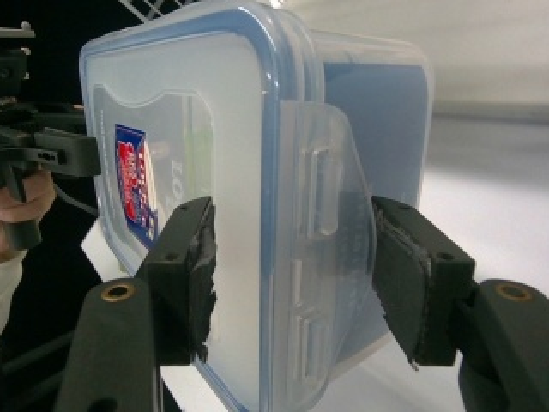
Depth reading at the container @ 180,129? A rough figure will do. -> 14 centimeters.
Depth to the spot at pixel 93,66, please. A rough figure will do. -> 23 centimeters.
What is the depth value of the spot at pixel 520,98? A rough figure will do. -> 22 centimeters.
